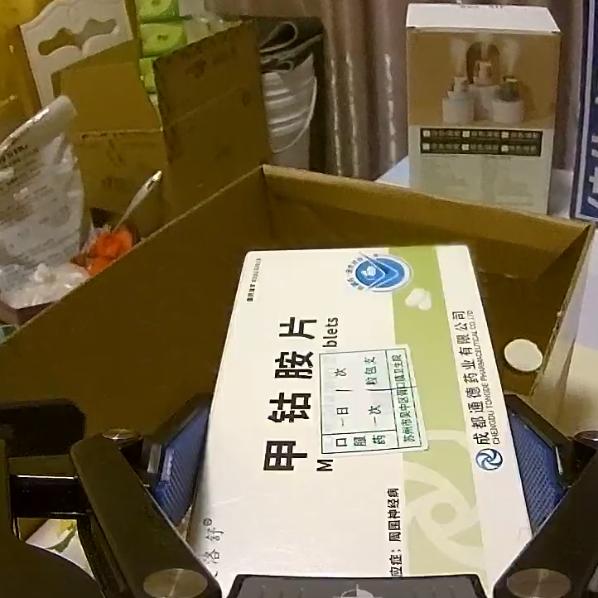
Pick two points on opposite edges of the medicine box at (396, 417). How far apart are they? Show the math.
Real size ≈ 5.7 cm
Endpoints: (210, 417), (507, 418)
Apparent size = √((507 − 210)² + (418 − 417)²) = 297 px
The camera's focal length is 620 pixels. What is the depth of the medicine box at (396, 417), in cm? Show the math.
Distance from the camera = focal length × real size ÷ apparent size = 620 × 5.7 ÷ 297 = 11.9 cm
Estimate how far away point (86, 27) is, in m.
1.251
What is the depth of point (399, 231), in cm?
35.0
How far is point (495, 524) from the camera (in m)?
0.094
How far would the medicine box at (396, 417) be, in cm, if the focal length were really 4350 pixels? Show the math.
Distance from the camera = focal length × real size ÷ apparent size = 4350 × 5.7 ÷ 297 = 83.5 cm
